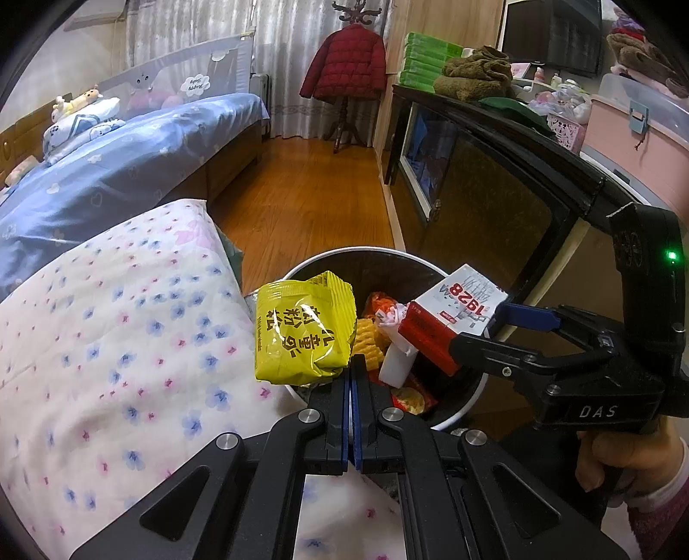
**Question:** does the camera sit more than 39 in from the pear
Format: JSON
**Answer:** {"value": null}

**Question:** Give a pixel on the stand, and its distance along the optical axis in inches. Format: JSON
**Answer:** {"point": [342, 115], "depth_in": 71}

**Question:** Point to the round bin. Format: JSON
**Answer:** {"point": [345, 255]}

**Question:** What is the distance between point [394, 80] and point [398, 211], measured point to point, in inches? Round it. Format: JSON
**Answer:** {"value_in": 38}

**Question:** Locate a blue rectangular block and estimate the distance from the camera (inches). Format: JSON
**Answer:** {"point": null, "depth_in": null}

